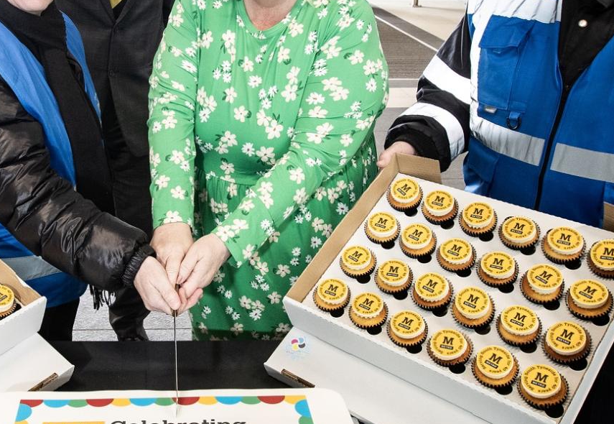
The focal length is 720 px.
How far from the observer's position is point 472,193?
134 cm

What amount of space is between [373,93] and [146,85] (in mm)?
1239

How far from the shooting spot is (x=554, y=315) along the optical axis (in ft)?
3.71

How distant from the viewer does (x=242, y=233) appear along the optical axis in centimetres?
131

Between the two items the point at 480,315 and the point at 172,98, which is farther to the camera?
the point at 172,98

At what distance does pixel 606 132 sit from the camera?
1386mm

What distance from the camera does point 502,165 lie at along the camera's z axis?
5.03ft

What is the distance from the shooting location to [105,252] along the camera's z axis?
1152 millimetres

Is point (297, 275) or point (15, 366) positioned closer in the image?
point (15, 366)

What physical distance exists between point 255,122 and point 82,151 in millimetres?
368

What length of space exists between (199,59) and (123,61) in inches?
40.1

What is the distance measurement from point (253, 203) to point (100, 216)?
29 cm

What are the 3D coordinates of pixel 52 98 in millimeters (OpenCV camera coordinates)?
(-500, -222, 1341)

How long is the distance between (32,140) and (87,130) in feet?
0.86

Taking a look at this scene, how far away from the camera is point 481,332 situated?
1.12 metres

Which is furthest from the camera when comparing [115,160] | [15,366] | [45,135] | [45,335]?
[115,160]

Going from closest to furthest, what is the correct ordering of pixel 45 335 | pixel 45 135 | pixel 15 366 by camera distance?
pixel 15 366 < pixel 45 135 < pixel 45 335

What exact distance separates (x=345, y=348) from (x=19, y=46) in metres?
0.81

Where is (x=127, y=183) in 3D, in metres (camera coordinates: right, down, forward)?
(-0.57, -0.09, 2.21)

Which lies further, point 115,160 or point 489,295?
point 115,160

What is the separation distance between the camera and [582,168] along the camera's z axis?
142cm

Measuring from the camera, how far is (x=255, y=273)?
5.08 ft

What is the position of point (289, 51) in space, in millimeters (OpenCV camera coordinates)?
(-41, -319, 1429)
